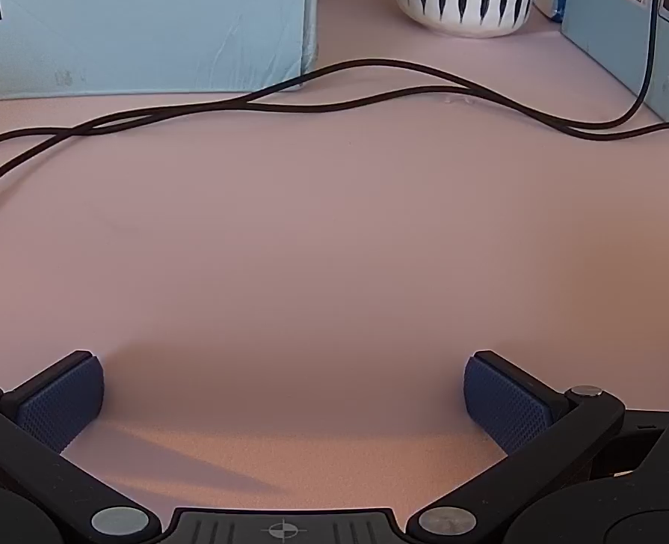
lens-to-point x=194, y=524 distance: 2.4 in
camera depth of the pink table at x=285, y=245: 7.7 in
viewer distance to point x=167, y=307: 6.7 in
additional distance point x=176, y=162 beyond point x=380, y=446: 3.5 in
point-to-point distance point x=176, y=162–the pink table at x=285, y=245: 2.8 in
